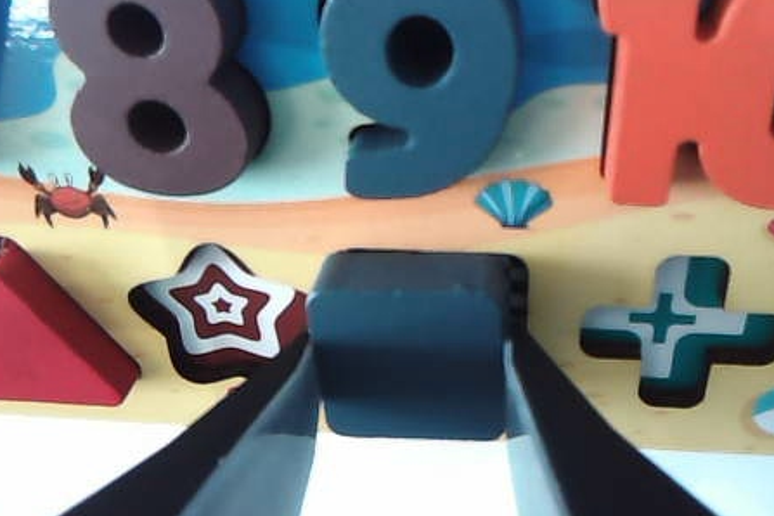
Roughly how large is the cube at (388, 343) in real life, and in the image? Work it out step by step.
Actual size ≈ 3.0 cm
Opposite edges: (311, 341), (505, 347)
Apparent size = √((505 - 311)² + (347 - 341)²) = 194 px
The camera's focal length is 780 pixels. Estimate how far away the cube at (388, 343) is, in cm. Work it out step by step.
Depth = focal length × actual size / apparent size = 780 × 3.0 / 194 = 12.1 cm
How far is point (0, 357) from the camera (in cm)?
15.0
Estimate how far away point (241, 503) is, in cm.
8.6
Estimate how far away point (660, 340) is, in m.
0.144
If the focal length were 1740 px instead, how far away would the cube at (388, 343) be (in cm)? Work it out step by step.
Depth = focal length × actual size / apparent size = 1740 × 3.0 / 194 = 26.9 cm
